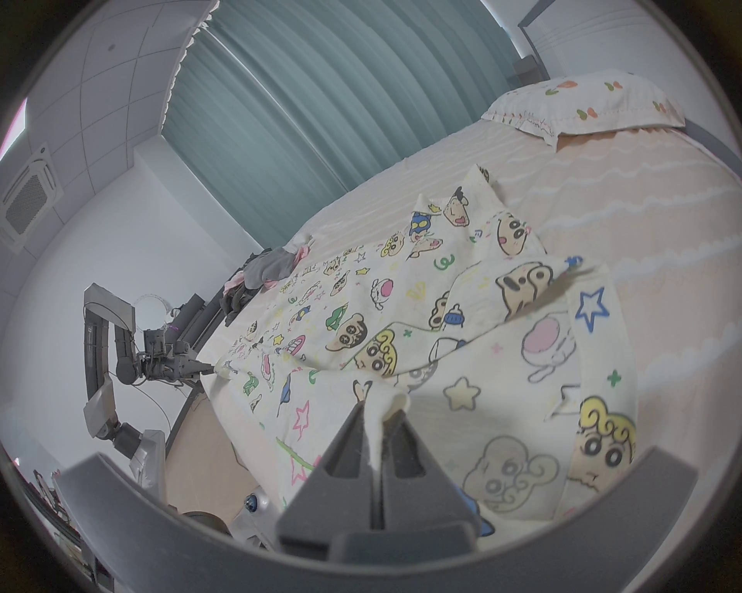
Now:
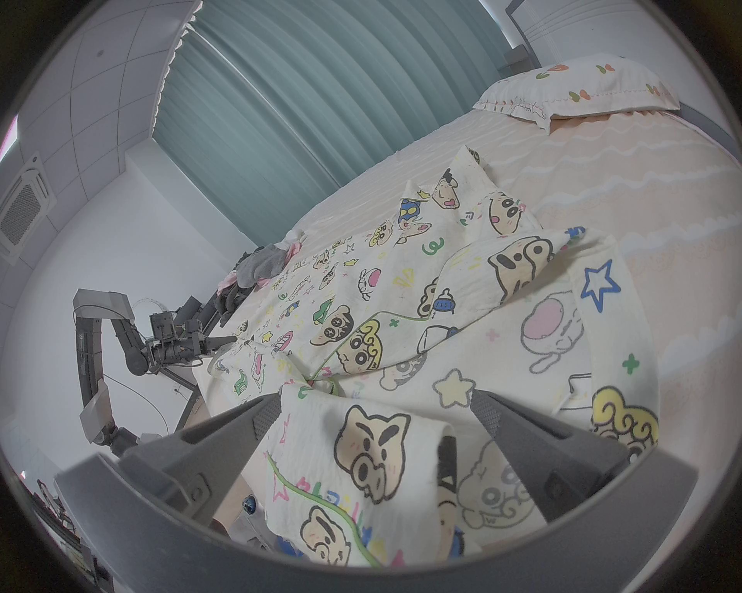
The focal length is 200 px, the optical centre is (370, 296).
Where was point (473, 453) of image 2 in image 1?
[477, 451]
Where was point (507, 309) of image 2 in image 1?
[510, 325]
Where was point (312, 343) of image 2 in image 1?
[328, 348]
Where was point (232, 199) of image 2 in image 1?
[238, 198]
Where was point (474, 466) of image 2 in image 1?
[478, 461]
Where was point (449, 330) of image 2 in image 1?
[458, 342]
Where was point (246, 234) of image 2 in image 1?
[250, 234]
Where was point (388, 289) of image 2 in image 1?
[402, 301]
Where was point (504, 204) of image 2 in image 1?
[512, 226]
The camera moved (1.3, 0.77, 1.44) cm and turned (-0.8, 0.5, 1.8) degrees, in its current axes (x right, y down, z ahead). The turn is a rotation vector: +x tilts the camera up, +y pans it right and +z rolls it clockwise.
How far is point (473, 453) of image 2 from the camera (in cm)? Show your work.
Same point in image 1: (477, 451)
Lens distortion: too large to triangulate
Depth by eye ~ 7.2 cm
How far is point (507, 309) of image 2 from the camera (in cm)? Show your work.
Same point in image 1: (510, 325)
Lens distortion: too large to triangulate
Depth by eye ~ 10.8 cm
